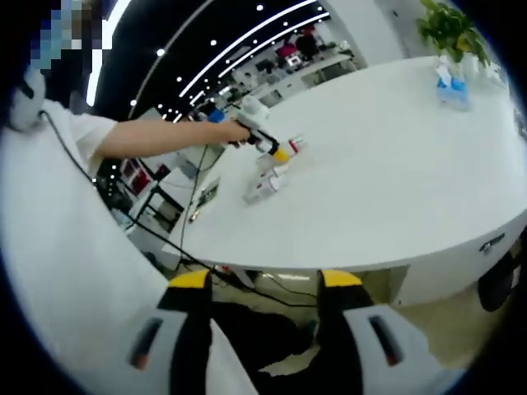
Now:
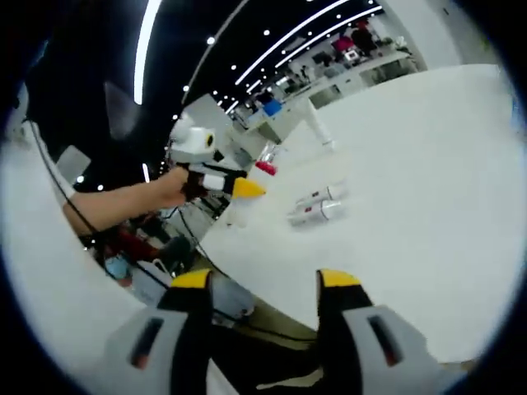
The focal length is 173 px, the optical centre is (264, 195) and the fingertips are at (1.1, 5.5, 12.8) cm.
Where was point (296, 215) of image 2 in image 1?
[249, 192]
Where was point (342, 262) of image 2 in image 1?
[297, 229]
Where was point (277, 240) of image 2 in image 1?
[236, 217]
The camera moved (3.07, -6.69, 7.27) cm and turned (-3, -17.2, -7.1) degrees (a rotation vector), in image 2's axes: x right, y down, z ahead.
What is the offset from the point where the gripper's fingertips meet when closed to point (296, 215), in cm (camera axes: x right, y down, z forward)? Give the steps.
In image 1: (249, 192)
Lens distortion: small
With the camera's turn undone = (249, 192) rotated by (3, 17.2, 7.1) degrees = (303, 184)
Parallax in y = 184 - 215 = -31 px
Pixels from centre = 184 - 195 = -11 px
Depth = (focal length * move down - pixels from centre * move ahead) / parallax = (173 * (-6.69) - (-11) * 7.27) / (-31) = (-1157.37 - (-79.97)) / (-31) = -1077.4 / (-31) = 34.8 cm
Right of the camera = (x - centre x) * depth / focal length = (296 - 264) * 34.8 / 173 = 6.4 cm
Down from the camera = (y - centre y) * depth / focal length = (215 - 195) * 34.8 / 173 = 4.0 cm
From the fingertips = (right, down, depth) - fingertips = (6.4, 4.0, 34.8) - (1.1, 5.5, 12.8) = (5.3, -1.5, 22.0) cm
Between the fingers? no
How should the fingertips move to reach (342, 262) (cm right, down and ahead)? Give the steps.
In image 1: (297, 229)
Lens distortion: too large to triangulate
Estimated depth: about 21.9 cm
Right of the camera: about 11.4 cm
Down from the camera: about 9.8 cm
From the fingertips = (right, down, depth) - fingertips = (11.4, 9.8, 21.9) - (1.1, 5.5, 12.8) = (10.3, 4.3, 9.1) cm
Between the fingers? no
